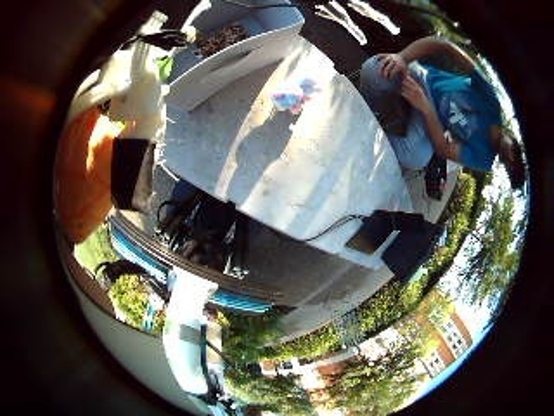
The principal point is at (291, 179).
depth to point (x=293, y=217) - 48.5 cm.
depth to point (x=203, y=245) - 44.9 cm.
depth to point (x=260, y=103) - 31.4 cm.
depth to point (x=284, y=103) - 25.8 cm.
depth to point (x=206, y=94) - 25.2 cm.
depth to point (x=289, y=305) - 174.5 cm.
